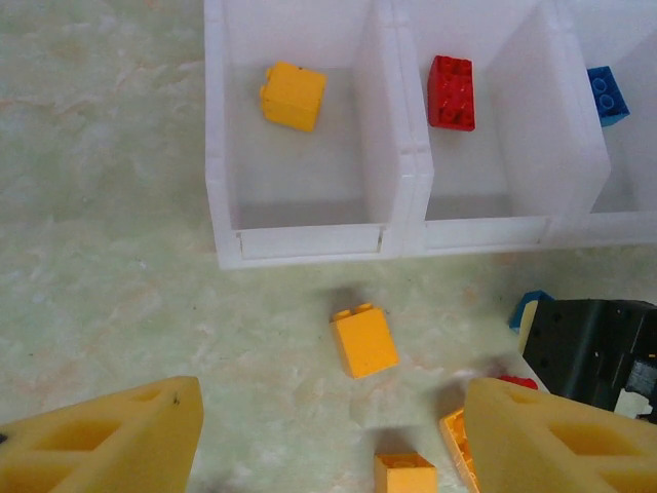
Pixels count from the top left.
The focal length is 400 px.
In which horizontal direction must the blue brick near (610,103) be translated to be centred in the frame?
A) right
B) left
B)
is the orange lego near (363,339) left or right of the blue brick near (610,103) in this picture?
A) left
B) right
A)
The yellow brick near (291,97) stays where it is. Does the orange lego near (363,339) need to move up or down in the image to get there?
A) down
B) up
B)
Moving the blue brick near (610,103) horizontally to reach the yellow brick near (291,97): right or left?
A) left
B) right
A)
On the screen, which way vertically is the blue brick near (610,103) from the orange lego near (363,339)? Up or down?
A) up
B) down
A)
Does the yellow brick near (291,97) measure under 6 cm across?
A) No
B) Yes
B)
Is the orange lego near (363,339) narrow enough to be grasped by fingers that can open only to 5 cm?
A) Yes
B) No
A)
